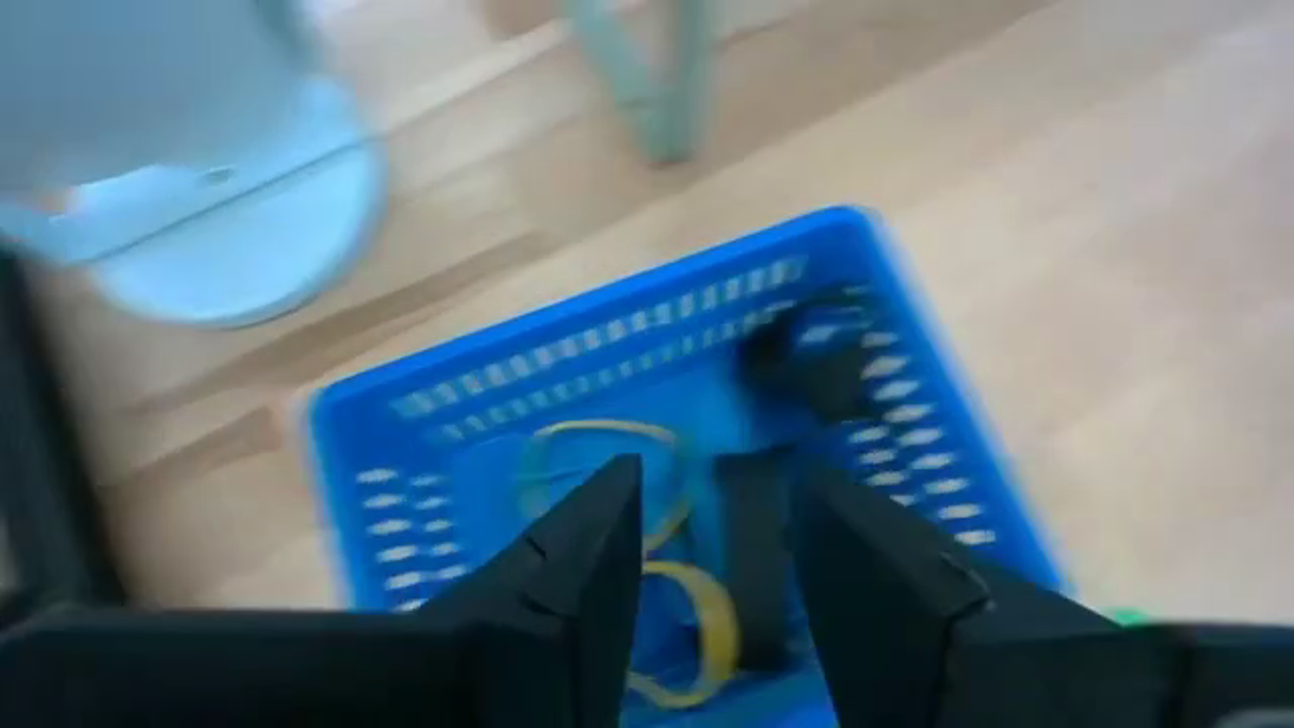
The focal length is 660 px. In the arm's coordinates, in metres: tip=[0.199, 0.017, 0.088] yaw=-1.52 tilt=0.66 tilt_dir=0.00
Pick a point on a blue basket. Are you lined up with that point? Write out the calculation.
Blue basket: pixel (617, 354)
Where the gripper would land if lowered vertically: (674, 528)
Gap right in the image ≈ -0.019 m
Gap up in the image ≈ 0.049 m
Image right, in the arm's axes = (cos(yaw), sin(yaw)) = (cos(-1.52), sin(-1.52)) = (0.051, -0.999)
Image up, in the arm's axes = (-sin(yaw), cos(yaw)) = (0.999, 0.051)
Move = gap right · image right + gap up · image up = -0.019 · (0.051, -0.999) + 0.049 · (0.999, 0.051) = (0.048, 0.021) m
Goal = tip + move = (0.199, 0.017) + (0.048, 0.021) = (0.247, 0.038) m
Length of the move = √(0.048² + 0.021²) = 0.052 m
Lined up (within 0.02 m)? 0.052 ≥ 0.02, so no
